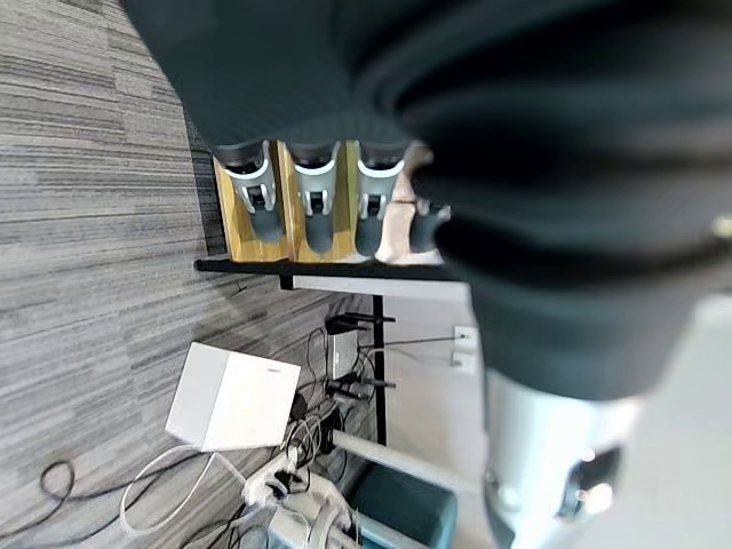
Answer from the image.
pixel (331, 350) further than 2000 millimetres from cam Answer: no
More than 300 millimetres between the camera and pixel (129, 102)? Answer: yes
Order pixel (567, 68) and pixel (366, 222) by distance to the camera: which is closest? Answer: pixel (567, 68)
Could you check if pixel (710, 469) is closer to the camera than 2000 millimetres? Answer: yes
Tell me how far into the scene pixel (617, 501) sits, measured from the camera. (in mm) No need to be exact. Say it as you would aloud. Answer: one thousand three hundred eighteen millimetres
